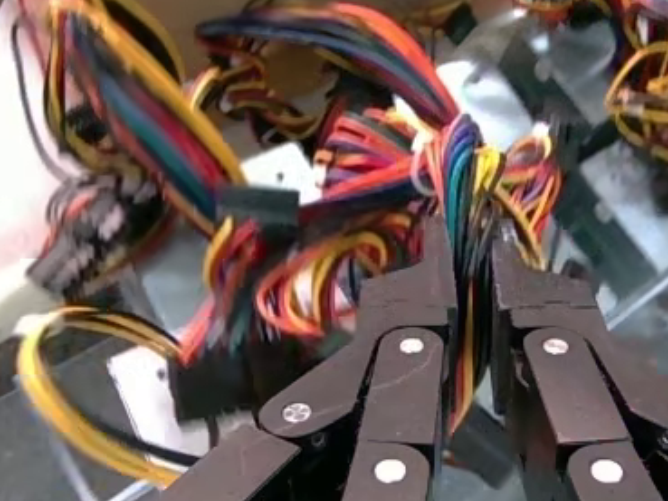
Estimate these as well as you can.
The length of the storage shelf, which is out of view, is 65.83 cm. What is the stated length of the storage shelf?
65.83 cm
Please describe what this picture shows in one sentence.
A dark robotic gripper is closing around a bundle of multicoloured wires above a cluttered pile of cables, connectors and metal boxes.
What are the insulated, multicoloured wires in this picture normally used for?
They are normally used to carry electricity between electrical components.
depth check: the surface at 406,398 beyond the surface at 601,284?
no
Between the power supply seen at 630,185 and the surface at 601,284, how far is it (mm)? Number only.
48
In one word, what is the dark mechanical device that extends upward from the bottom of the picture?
Gripper
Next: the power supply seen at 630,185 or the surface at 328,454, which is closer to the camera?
surface at 328,454
